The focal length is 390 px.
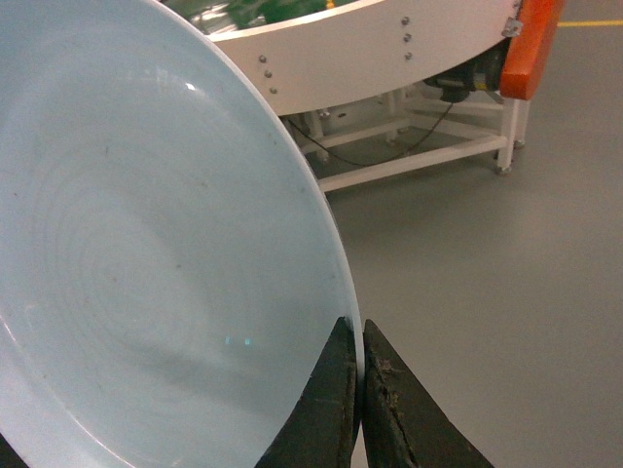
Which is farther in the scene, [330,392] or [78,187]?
[78,187]

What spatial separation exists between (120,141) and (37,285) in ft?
0.261

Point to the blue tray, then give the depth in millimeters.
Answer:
[147, 253], 130 millimeters

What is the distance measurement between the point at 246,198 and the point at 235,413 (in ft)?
0.249

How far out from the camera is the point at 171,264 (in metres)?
0.128

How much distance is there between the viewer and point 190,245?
4.60 inches

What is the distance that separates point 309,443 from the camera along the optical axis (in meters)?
0.062

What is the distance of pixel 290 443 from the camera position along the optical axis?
6.2cm

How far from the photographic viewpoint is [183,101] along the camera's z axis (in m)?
0.102

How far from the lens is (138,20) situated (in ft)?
0.315

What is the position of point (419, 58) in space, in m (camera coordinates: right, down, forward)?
(0.281, -0.510, 1.054)

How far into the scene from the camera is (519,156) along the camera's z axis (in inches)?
67.55

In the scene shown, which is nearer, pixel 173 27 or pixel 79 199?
pixel 173 27

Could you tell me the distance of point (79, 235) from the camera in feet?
0.454

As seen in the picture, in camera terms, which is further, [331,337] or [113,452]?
[113,452]

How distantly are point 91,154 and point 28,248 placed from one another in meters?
0.051

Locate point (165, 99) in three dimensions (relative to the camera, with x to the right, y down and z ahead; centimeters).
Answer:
(-4.1, -3.9, 10.5)

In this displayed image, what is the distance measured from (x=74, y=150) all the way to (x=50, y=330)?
0.078 meters
